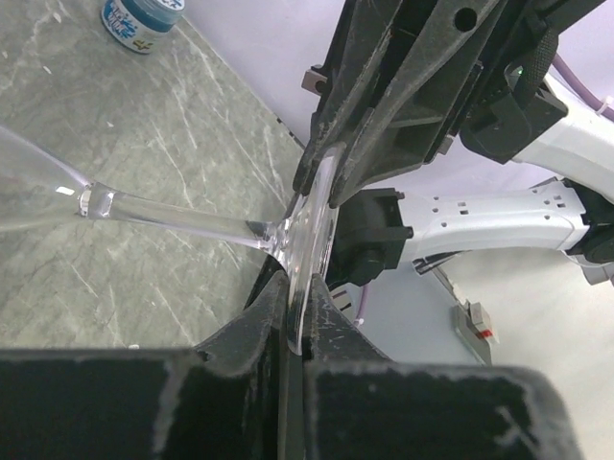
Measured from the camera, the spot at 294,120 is 69.1 cm away.
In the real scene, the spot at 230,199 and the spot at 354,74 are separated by 35.7 cm, point to point.
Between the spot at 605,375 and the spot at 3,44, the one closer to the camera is the spot at 3,44.
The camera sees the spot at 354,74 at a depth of 13.9 cm.
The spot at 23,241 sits 29.7 cm from the camera.
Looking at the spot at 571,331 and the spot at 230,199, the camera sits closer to the spot at 230,199.
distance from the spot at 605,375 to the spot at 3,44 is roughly 144.8 cm
